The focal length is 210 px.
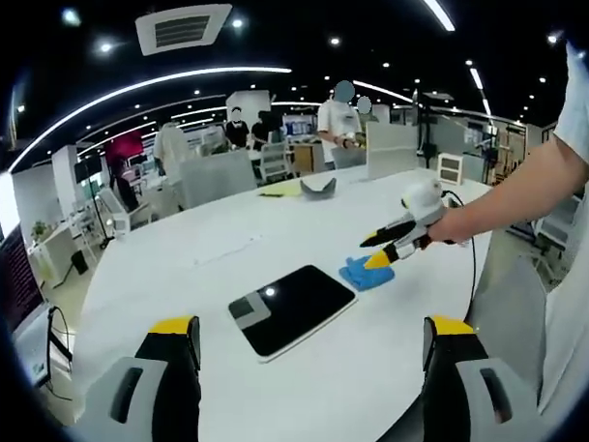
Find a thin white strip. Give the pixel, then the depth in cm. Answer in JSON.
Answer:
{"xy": [227, 251], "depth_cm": 60.5}

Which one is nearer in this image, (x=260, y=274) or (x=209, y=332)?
(x=209, y=332)

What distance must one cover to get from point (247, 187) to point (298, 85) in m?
5.434

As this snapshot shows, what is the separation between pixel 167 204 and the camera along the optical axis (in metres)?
2.378

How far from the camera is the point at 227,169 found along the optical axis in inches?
47.35

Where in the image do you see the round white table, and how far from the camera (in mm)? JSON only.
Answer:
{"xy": [218, 234], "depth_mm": 720}

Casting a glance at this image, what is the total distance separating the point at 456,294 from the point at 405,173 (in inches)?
50.06

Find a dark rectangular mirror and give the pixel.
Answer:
(290, 307)

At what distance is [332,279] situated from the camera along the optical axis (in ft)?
1.451

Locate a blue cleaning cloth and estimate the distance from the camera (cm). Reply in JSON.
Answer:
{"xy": [366, 275], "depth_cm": 44.1}

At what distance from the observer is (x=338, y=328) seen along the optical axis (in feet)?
1.073

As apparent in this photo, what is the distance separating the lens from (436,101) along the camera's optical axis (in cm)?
443.4

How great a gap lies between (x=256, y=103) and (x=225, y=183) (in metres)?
5.356

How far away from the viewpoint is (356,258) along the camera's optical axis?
0.512 metres

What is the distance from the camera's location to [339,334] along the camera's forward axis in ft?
1.033

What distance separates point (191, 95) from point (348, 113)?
5103 millimetres

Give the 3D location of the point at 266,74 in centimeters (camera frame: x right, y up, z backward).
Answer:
(-79.6, 382.5, -434.6)

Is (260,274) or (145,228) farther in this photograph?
(145,228)

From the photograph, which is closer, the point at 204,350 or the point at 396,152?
the point at 204,350

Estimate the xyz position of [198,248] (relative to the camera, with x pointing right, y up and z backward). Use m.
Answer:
(-0.329, -0.089, -0.645)

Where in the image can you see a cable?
[474,261]

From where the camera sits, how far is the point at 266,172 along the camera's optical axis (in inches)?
123.97
